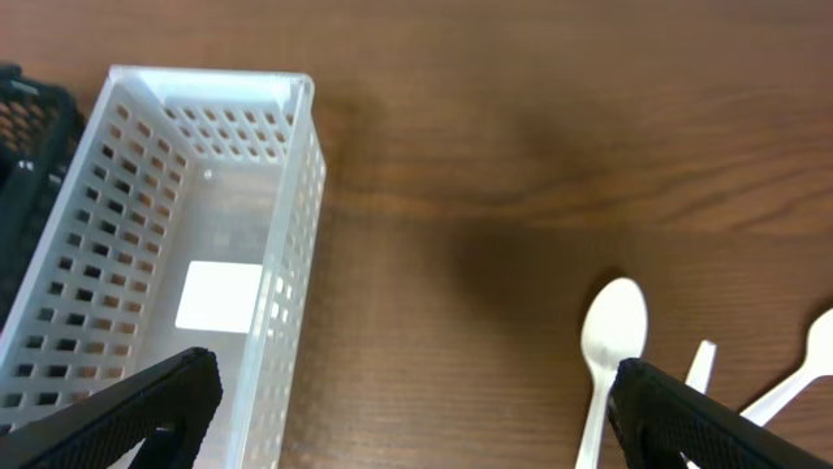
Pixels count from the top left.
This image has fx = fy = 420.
* **lateral and vertical end effector move to the black container at [42, 119]:** Left 23.3 cm, then up 2.7 cm
* **end effector lateral offset to the spoon at [614, 331]:** Right 12.5 cm
* **fingers to the spoon at [614, 331] forward along the gripper's pointing direction:** 14.2 cm
